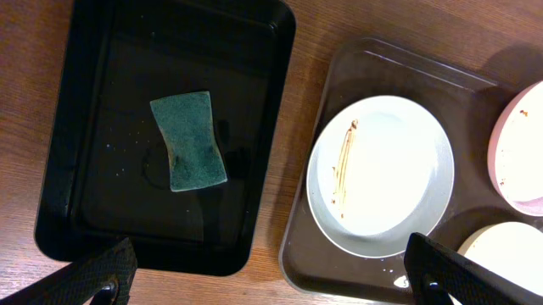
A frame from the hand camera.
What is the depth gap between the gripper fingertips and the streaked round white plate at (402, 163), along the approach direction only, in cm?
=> Still 22.8 cm.
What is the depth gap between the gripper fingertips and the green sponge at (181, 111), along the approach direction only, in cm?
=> Still 17.5 cm.
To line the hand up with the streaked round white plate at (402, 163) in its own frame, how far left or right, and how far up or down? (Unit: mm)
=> Move the gripper 161 mm to the right and 89 mm down.
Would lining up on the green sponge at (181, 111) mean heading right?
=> No
